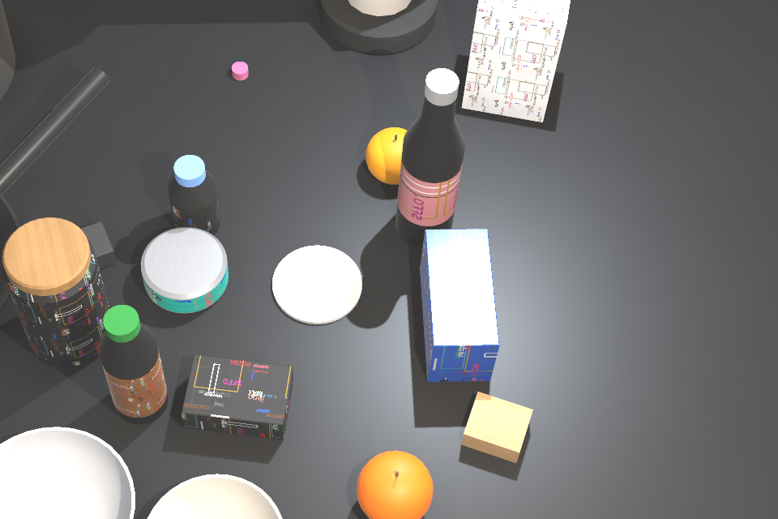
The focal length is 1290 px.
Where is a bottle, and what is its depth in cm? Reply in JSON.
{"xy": [194, 195], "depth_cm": 126.7}
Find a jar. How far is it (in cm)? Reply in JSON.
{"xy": [56, 289], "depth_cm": 112.9}
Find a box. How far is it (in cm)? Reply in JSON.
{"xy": [515, 56], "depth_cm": 135.3}
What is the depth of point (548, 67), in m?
1.358
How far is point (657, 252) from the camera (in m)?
1.351
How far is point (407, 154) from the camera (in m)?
1.230
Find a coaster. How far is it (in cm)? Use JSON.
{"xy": [317, 285], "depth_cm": 130.4}
